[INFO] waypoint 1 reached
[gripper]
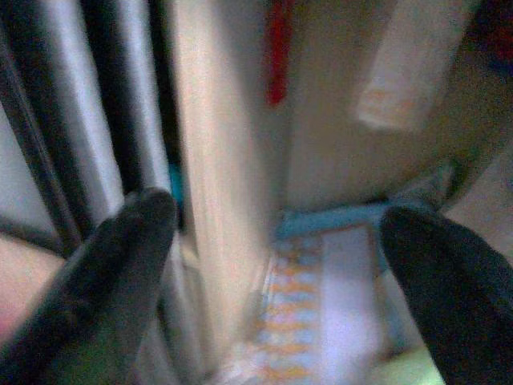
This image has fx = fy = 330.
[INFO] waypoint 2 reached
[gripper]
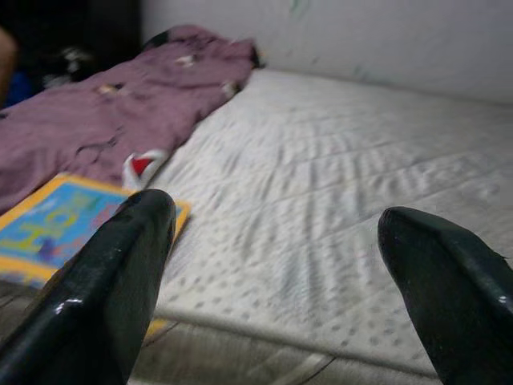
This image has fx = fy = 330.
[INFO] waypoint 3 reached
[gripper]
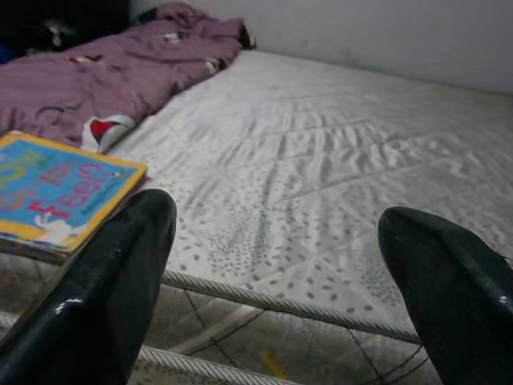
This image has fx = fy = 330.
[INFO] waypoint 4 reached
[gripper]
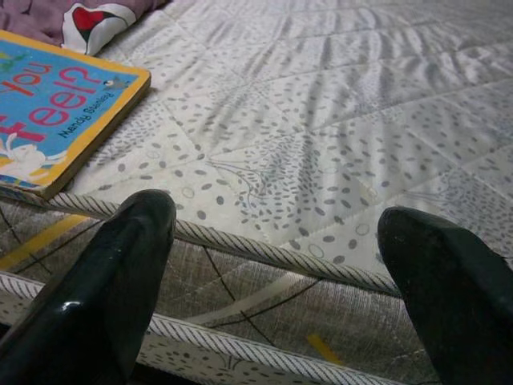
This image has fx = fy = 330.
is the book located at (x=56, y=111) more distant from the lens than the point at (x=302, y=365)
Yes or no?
yes
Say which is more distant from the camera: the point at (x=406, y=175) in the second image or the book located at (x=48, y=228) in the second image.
the point at (x=406, y=175) in the second image
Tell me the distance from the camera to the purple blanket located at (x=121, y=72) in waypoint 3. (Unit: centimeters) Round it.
74 cm
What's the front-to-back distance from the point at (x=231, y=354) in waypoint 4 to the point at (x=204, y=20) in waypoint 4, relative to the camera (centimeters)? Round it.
25 cm
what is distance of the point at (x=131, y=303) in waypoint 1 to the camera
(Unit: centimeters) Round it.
7 cm
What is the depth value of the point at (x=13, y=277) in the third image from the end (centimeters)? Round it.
30 cm
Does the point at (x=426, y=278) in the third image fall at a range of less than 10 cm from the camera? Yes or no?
yes
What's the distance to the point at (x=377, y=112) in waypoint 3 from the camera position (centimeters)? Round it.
85 cm
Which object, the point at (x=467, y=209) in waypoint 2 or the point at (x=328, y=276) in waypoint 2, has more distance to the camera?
the point at (x=467, y=209) in waypoint 2
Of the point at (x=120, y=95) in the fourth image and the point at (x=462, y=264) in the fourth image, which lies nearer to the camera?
the point at (x=462, y=264) in the fourth image
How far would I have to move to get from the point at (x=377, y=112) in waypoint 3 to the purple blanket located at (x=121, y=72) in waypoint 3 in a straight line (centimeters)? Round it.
64 cm
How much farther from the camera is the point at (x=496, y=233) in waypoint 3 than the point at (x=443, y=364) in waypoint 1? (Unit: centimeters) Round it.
36 cm
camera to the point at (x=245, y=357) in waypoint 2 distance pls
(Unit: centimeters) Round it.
29 cm
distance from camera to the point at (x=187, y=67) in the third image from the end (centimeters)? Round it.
111 cm
